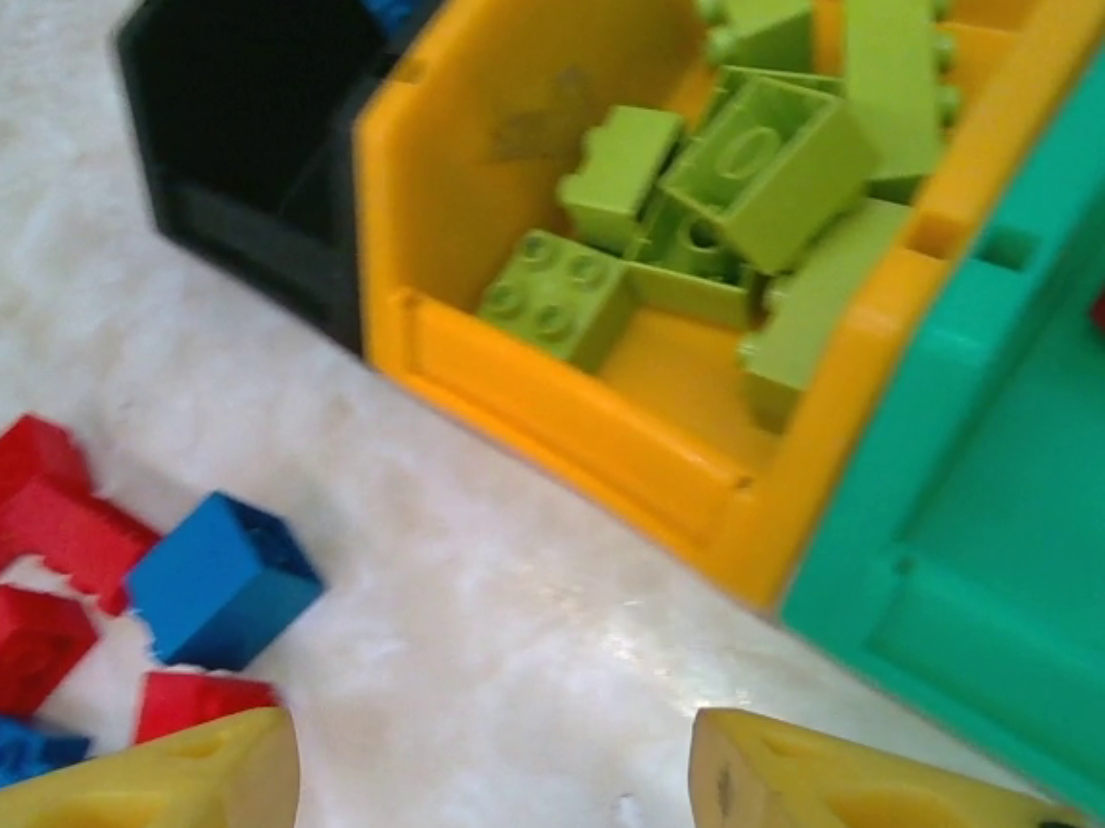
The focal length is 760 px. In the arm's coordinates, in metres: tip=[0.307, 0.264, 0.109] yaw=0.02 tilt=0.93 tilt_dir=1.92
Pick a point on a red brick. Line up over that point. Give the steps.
Red brick: pixel (10, 502)
Spot straight below the gripper: (659, 765)
Error right in the image ≈ -0.213 m
Error up in the image ≈ 0.087 m
Image right, in the arm's axes = (cos(yaw), sin(yaw)) = (cos(0.02), sin(0.02)) = (1.000, 0.020)
Image up, in the arm's axes = (-sin(yaw), cos(yaw)) = (-0.020, 1.000)
Move = error right × image right + error up × image up = -0.213 × (1.000, 0.020) + 0.087 × (-0.020, 1.000) = (-0.215, 0.083) m
New position = tip + move = (0.307, 0.264) + (-0.215, 0.083) = (0.092, 0.347) m
Length of the move = √((-0.215)² + 0.083²) = 0.230 m
Lined up before the move (within 0.02 m)? 0.230 ≥ 0.02, so no
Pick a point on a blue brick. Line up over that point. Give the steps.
Blue brick: pixel (221, 579)
Spot straight below the gripper: (659, 765)
Error right in the image ≈ -0.106 m
Error up in the image ≈ 0.047 m
Image right, in the arm's axes = (cos(yaw), sin(yaw)) = (cos(0.02), sin(0.02)) = (1.000, 0.020)
Image up, in the arm's axes = (-sin(yaw), cos(yaw)) = (-0.020, 1.000)
Move = error right × image right + error up × image up = -0.106 × (1.000, 0.020) + 0.047 × (-0.020, 1.000) = (-0.107, 0.045) m
New position = tip + move = (0.307, 0.264) + (-0.107, 0.045) = (0.200, 0.309) m
Length of the move = √((-0.107)² + 0.045²) = 0.116 m
Lined up before the move (within 0.02 m)? 0.116 ≥ 0.02, so no
